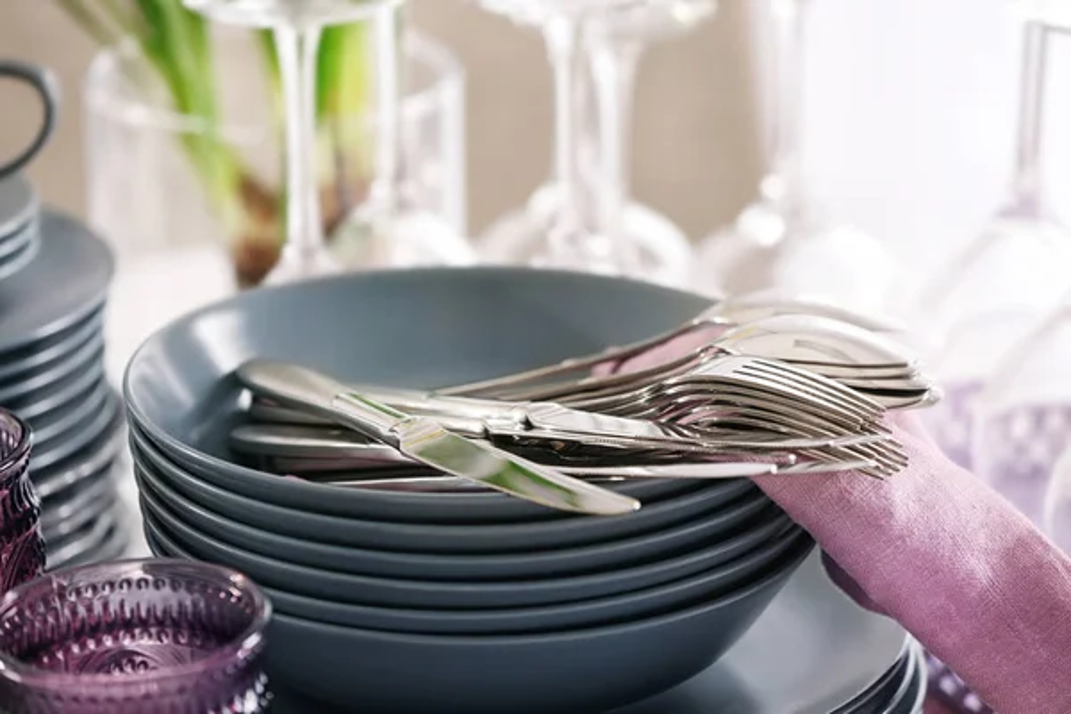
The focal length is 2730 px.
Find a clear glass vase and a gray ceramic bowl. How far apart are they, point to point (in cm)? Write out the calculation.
Clear glass vase: at (241, 157), depth ≈ 131.0 cm
Gray ceramic bowl: at (523, 618), depth ≈ 80.5 cm
Offset in the image plane ≈ 22.0 cm
Depth offset = 131.0 - 80.5 = 50.5 cm
Straight-line distance = √(offset in the image plane² + depth offset²) = √(22.0² + 50.5²) = 55.1 cm
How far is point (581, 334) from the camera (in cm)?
98.9
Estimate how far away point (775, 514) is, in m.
0.853
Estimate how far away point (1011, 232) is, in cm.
115.0
